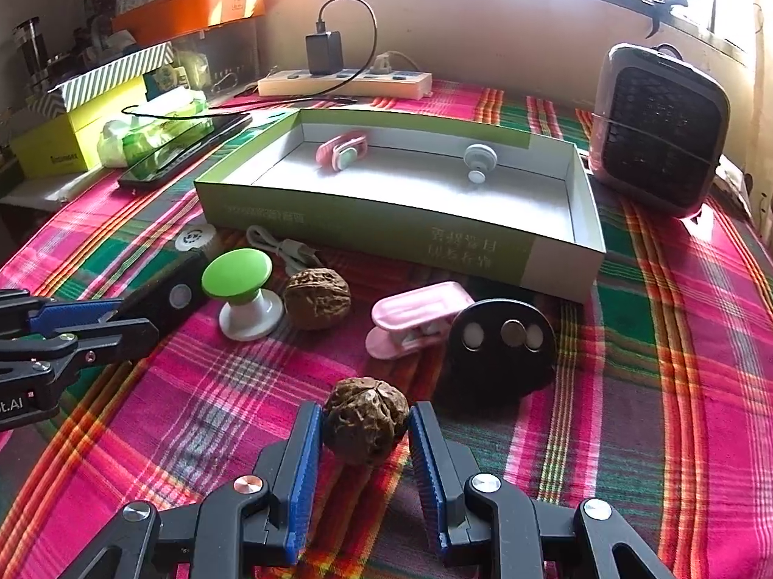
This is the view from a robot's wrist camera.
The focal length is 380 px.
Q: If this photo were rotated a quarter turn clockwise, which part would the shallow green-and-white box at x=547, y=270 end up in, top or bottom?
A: bottom
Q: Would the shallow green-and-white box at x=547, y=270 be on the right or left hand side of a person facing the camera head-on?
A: left
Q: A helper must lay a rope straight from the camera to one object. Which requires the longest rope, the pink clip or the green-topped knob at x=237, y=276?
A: the pink clip
